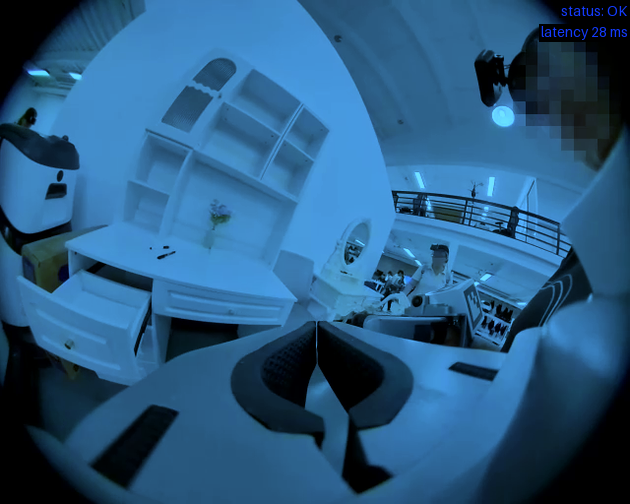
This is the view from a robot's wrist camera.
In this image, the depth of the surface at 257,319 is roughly 65 cm.
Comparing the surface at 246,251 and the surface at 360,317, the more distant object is the surface at 246,251.
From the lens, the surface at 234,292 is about 55 cm away.
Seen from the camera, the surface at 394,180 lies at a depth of 538 cm.
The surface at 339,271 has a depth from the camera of 181 cm.
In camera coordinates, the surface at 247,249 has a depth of 113 cm.
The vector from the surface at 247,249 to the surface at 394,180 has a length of 639 cm.
